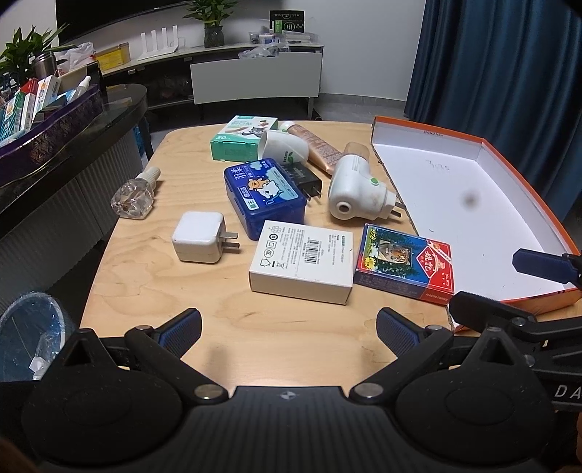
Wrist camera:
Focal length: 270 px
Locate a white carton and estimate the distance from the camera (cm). 304,262, 20.0 cm
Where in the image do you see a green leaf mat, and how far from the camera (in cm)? No green leaf mat in view, so I can't say.
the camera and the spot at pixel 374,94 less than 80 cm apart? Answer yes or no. No
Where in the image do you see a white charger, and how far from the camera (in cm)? 199,242, 22.0 cm
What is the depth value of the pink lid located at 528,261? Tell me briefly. I can't spot any pink lid.
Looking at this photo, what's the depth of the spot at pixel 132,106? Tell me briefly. Somewhere near 40.7 cm.
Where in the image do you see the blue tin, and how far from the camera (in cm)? 264,198, 24.3 cm
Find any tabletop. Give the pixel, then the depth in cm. 153,291, 21.4 cm
